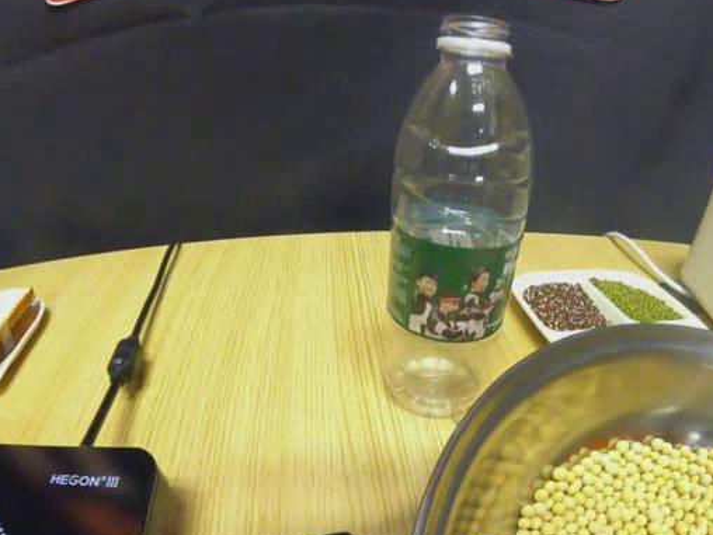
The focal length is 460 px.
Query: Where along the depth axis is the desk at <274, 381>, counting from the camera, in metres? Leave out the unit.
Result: 0.265
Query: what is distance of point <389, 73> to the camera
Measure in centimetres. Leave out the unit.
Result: 42.9
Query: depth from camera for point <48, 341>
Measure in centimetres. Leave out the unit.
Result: 30.6
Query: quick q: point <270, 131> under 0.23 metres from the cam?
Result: no
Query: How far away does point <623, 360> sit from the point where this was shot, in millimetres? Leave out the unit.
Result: 176
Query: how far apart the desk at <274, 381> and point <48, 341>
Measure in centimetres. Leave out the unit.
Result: 21.1
